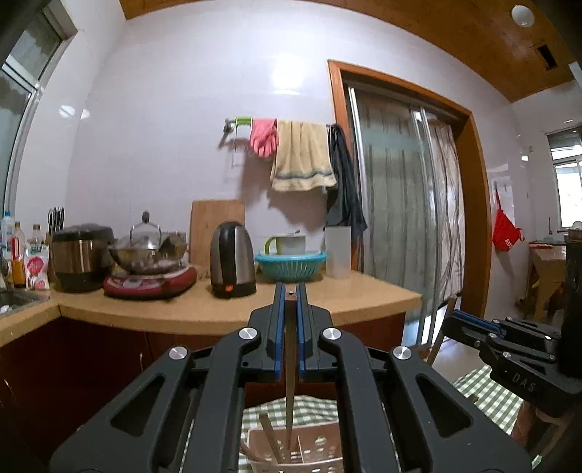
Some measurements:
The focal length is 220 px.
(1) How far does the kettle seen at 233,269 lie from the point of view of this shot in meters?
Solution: roughly 0.637 m
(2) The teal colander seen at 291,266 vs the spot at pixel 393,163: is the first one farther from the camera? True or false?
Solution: false
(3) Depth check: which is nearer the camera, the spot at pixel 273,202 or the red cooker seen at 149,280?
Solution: the red cooker seen at 149,280
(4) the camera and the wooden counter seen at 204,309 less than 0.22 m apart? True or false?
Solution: false
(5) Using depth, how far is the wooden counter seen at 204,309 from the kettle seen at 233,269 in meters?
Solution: roughly 0.152 m
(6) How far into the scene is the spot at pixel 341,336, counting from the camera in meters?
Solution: roughly 0.075 m
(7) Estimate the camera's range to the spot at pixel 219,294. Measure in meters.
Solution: roughly 0.644 m
